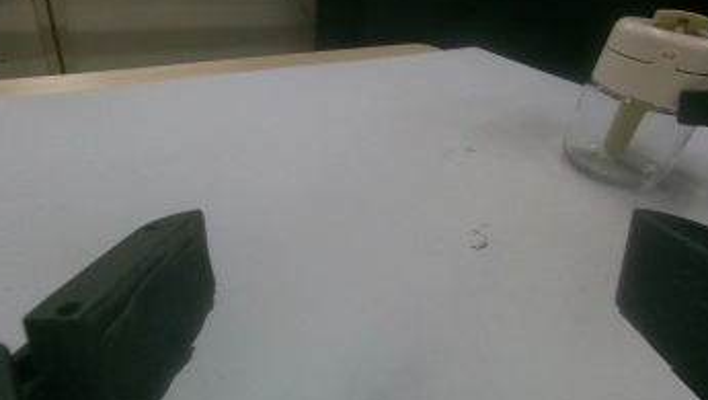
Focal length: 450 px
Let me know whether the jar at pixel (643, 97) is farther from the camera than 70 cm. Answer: No
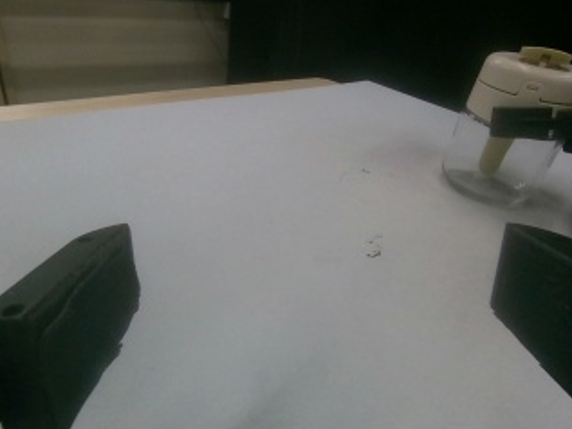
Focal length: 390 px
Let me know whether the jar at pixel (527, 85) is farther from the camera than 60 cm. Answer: No
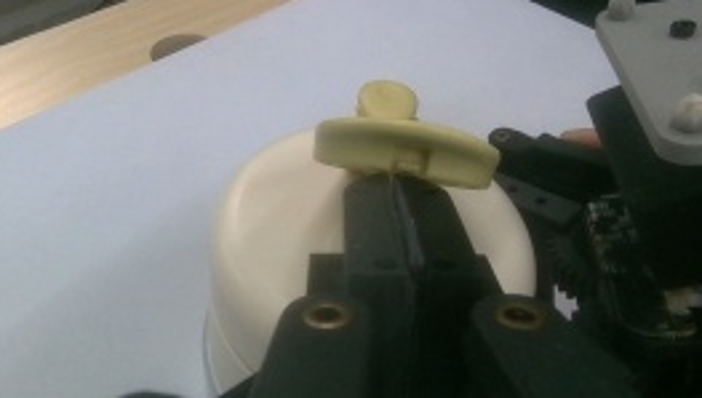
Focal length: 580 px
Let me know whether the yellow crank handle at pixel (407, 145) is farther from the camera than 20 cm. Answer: No
